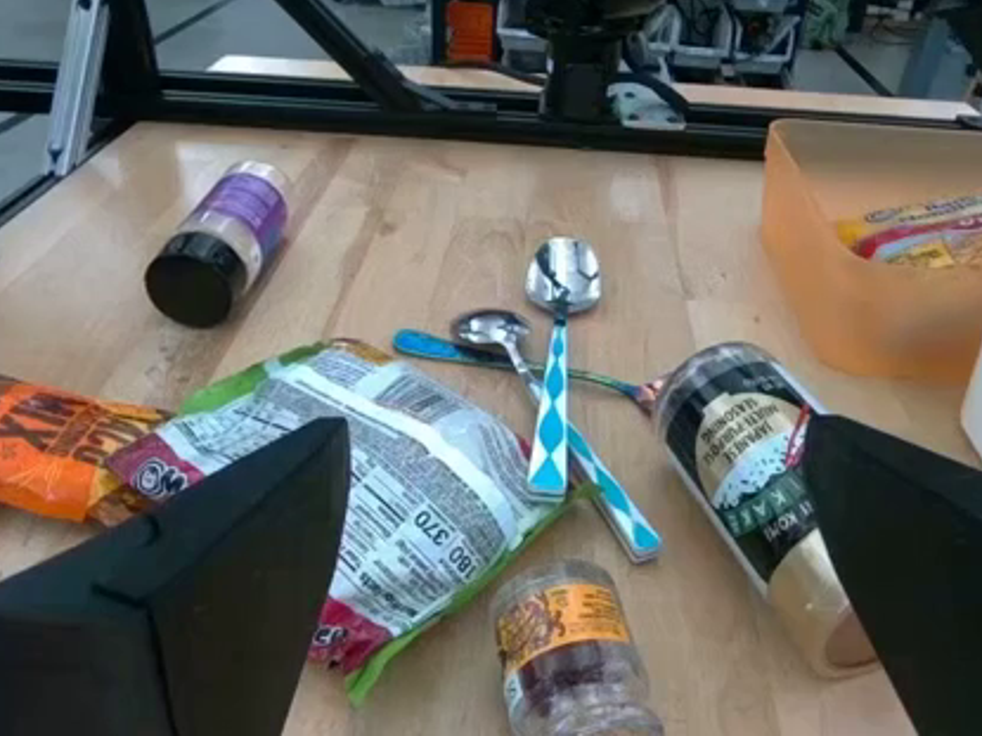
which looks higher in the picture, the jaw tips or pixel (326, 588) The jaw tips are higher in the picture.
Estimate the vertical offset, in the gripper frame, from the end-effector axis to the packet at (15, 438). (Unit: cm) Shift 8.9 cm down.
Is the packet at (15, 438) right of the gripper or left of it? That's left.
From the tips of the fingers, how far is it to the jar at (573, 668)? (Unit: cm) About 12.6 cm straight-line.
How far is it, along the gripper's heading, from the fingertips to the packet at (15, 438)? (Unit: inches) 6.1 in or so.
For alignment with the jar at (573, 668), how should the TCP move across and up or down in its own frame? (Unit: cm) Shift 0.9 cm right and 10.7 cm down.
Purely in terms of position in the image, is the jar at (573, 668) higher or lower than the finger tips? The jar at (573, 668) is lower in the image.
